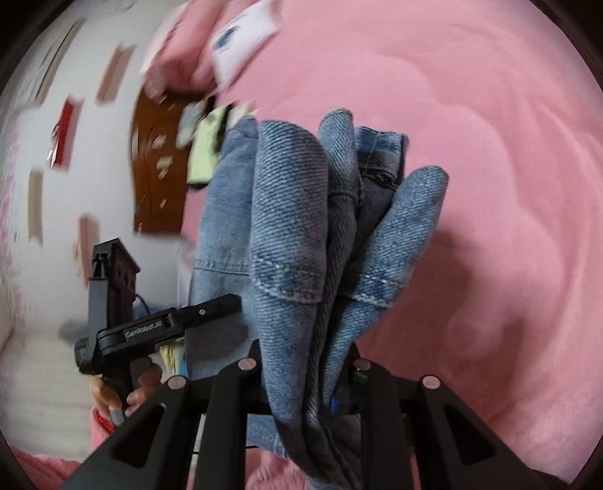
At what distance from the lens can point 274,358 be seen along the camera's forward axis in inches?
2.56

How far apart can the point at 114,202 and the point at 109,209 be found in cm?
6.2

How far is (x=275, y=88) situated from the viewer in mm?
506

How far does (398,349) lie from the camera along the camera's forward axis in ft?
0.891

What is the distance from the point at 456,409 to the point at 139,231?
1680 millimetres

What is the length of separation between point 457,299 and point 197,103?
1576 mm

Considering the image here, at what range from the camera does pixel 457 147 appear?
0.195m

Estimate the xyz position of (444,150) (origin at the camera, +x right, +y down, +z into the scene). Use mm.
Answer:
(165, -126, 208)

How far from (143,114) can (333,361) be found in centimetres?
171.8

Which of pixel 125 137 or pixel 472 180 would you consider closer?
pixel 472 180

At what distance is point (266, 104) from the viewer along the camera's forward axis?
0.545 meters

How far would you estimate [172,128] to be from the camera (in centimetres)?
116.3

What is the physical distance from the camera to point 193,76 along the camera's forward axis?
917mm

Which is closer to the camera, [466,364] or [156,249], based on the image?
[466,364]

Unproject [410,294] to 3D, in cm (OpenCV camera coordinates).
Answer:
(13.4, 4.3, 26.0)

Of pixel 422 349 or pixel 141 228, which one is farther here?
pixel 141 228

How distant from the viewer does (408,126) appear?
0.241 metres
